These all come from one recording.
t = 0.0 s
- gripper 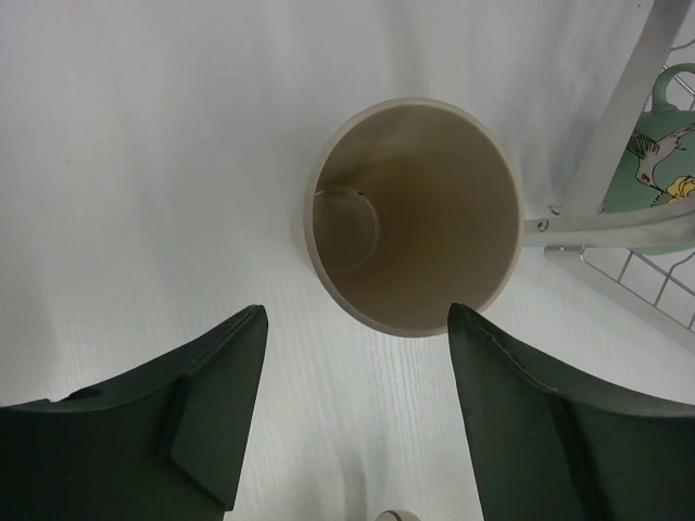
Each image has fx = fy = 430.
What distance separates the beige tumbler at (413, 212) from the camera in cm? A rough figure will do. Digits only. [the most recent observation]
24

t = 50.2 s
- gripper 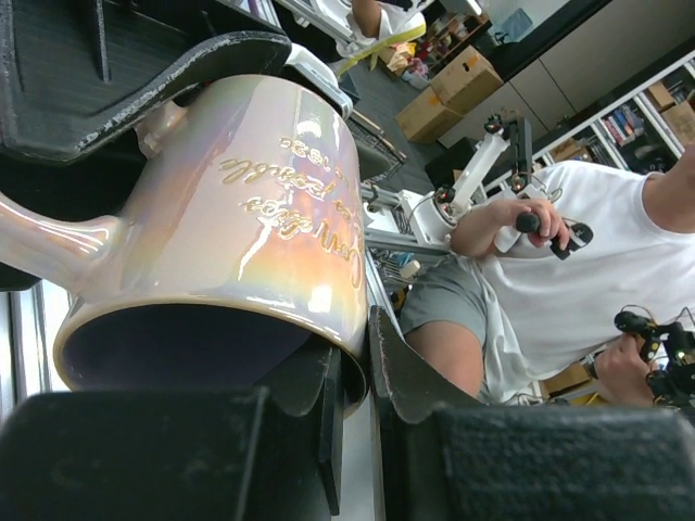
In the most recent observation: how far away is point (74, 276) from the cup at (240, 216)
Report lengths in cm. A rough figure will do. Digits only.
5

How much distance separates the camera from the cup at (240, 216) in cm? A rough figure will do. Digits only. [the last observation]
10

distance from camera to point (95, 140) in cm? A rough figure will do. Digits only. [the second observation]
11

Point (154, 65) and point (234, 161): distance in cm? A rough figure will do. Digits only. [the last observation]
5

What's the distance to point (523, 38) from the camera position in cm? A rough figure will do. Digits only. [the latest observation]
373

